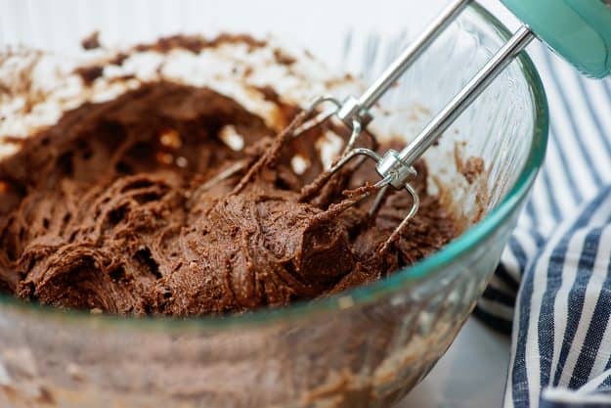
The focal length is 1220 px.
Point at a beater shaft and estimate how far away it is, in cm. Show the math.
Location: (466, 95)
Edge pixels: (403, 161), (530, 30)
Apparent span = sqrt((530 - 403)^2 + (161 - 30)^2) = 182 px
Physical span ≈ 8.5 cm
Depth = focal length * physical span / apparent span = 1220 * 8.5 / 182 = 57.0 cm
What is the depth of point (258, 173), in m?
0.647
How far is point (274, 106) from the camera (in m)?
0.732
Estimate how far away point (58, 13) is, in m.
0.719
